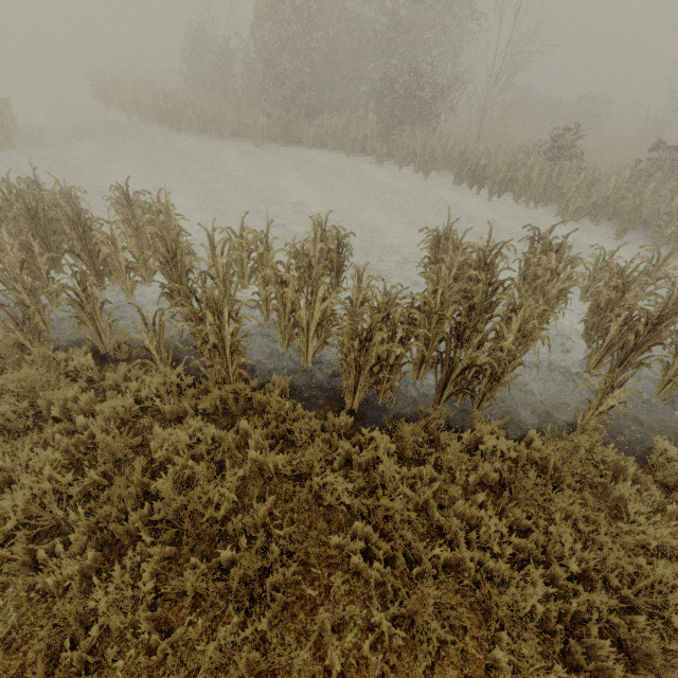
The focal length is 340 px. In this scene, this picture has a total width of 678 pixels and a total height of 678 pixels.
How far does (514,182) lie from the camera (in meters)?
15.3

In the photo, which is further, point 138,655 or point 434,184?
point 434,184

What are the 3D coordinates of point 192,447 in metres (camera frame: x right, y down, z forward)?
(-1.85, 1.37, 4.29)

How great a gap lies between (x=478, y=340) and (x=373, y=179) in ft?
46.5

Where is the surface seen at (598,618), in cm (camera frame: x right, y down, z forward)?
(245, 265, 321)

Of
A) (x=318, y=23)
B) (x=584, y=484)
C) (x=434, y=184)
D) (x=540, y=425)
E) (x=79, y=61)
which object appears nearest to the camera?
(x=584, y=484)

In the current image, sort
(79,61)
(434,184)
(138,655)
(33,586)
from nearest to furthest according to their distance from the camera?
(138,655)
(33,586)
(434,184)
(79,61)

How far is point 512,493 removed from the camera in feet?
14.1

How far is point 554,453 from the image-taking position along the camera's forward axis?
4.62m

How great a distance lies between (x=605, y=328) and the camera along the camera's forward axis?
6203 millimetres

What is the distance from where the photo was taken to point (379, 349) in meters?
4.71

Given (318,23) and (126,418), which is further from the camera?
(318,23)

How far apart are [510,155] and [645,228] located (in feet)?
20.3

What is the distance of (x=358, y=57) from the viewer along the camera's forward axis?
2105cm

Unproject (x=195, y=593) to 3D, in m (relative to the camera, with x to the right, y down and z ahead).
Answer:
(-1.46, 2.58, 3.44)

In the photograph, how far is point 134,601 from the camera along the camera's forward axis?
336cm

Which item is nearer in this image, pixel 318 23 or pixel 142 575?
pixel 142 575

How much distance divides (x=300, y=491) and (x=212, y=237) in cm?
452

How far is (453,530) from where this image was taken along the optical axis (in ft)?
12.8

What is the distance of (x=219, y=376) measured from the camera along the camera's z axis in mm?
5012
